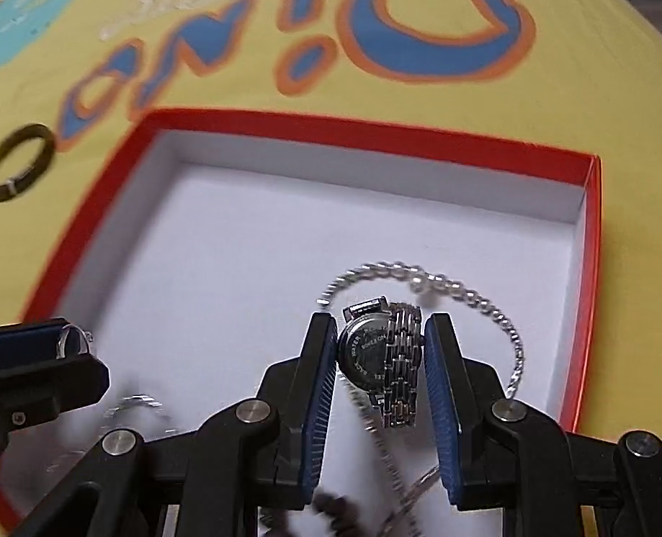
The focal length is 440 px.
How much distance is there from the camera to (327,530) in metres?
0.129

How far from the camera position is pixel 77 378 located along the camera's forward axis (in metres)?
0.128

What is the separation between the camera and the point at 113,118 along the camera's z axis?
0.272 m

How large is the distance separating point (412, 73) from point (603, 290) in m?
0.148

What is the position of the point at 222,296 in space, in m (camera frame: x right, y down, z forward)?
(-0.045, 0.012, 0.183)

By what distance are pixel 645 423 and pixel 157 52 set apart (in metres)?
0.376

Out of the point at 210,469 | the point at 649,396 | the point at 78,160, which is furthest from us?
the point at 78,160

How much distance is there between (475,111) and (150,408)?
19.9 centimetres

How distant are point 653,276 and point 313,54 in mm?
214

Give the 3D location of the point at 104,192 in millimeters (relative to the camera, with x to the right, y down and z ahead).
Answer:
(-108, -33, 189)

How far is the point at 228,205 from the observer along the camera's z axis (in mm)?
205

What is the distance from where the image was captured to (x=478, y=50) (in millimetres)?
219

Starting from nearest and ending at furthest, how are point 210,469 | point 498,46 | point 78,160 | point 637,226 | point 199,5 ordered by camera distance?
point 210,469 < point 637,226 < point 498,46 < point 78,160 < point 199,5

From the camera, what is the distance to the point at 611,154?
0.557 feet

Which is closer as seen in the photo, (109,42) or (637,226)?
(637,226)

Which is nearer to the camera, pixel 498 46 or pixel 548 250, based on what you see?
pixel 548 250

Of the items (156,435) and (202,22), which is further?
(202,22)

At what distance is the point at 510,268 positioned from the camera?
15.4 cm

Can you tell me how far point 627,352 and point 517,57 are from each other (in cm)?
17.2

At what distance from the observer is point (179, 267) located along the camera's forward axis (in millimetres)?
196

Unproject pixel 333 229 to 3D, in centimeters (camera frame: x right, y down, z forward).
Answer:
(0.1, -1.6, 18.3)

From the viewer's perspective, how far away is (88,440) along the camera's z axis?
0.167 meters

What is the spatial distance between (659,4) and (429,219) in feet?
5.055
